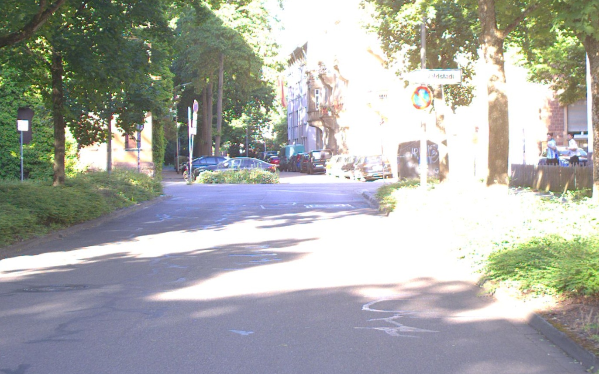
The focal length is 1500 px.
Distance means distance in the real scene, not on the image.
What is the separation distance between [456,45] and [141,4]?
815cm

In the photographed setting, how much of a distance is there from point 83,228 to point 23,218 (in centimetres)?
541

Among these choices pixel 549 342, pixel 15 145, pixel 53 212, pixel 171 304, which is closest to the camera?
pixel 549 342

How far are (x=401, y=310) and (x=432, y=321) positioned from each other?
992 mm

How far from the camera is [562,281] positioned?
48.2 feet

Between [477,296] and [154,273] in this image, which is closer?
[477,296]

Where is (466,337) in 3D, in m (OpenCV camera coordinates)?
(1.44, 1.29, 12.90)

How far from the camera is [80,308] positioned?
1550cm

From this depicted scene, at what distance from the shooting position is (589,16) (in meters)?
17.8

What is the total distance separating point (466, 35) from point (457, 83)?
4615 mm

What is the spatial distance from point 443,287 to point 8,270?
23.0 feet

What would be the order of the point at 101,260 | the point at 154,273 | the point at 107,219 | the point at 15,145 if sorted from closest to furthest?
the point at 154,273
the point at 101,260
the point at 107,219
the point at 15,145

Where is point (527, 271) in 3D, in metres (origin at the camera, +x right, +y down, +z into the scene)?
(2.48, 0.92, 16.30)

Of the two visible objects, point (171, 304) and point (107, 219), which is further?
point (107, 219)

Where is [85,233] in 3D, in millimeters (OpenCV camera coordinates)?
(-4477, 966, 31298)

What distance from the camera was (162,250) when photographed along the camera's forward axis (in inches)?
981

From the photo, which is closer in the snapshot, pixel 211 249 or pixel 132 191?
pixel 211 249

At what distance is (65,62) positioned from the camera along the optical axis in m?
41.3

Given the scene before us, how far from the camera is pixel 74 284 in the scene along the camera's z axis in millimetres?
18515

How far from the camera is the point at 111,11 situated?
122ft

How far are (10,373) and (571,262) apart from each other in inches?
259

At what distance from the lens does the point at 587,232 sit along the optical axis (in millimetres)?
16518

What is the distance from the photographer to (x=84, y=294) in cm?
1714
